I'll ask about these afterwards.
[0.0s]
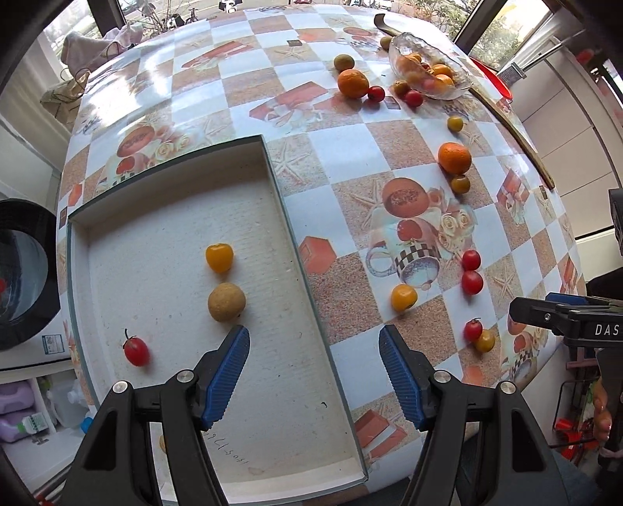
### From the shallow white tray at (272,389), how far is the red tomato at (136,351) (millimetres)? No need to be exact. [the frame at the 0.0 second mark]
113 millimeters

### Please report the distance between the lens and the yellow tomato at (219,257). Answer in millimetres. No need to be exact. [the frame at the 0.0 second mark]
162 millimeters

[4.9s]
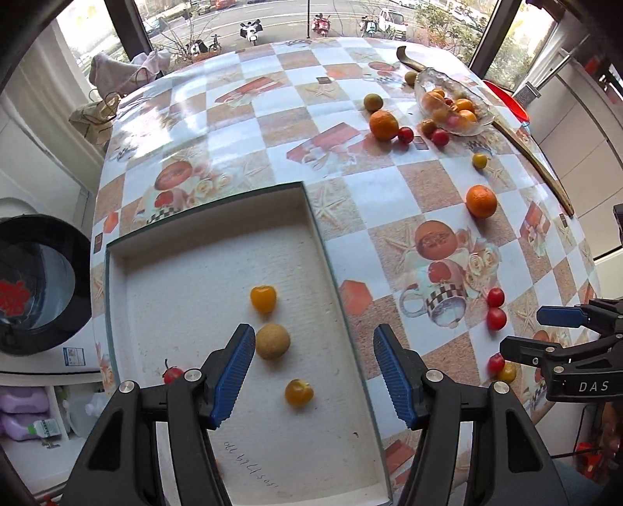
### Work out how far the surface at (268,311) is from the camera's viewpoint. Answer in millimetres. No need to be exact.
185 millimeters

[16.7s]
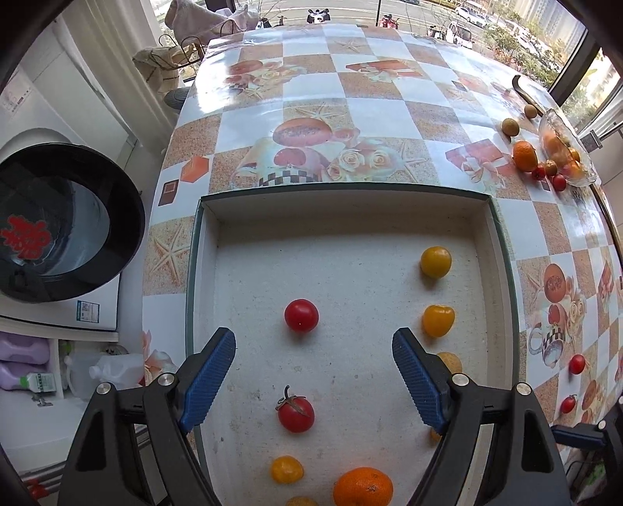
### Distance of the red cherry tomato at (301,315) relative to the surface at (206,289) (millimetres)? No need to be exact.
66 millimeters

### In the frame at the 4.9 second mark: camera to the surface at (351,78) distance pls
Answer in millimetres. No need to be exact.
291 millimeters

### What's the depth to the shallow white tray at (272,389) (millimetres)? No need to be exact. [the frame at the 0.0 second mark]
166 millimeters

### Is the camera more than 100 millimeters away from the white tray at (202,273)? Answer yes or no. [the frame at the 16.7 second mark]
Yes

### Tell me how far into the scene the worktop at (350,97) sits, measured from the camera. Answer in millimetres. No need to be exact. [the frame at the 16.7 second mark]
207 millimeters

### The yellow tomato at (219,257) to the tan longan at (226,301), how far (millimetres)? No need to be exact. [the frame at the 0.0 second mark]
33 millimeters

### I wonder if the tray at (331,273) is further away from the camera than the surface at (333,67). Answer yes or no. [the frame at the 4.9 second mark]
No

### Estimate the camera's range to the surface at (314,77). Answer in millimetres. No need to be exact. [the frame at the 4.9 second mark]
289 millimeters

